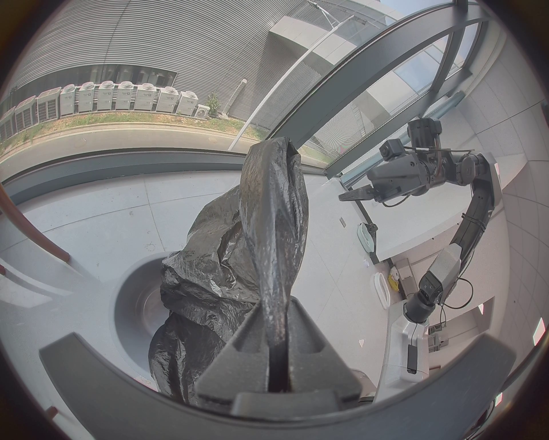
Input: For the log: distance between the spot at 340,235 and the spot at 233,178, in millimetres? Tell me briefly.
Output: The straight-line distance between the spot at 340,235 and the spot at 233,178 is 1162 mm.
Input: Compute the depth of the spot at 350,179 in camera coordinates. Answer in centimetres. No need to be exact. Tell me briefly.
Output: The estimated depth of the spot at 350,179 from the camera is 250 cm.
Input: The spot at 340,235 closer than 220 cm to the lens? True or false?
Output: true
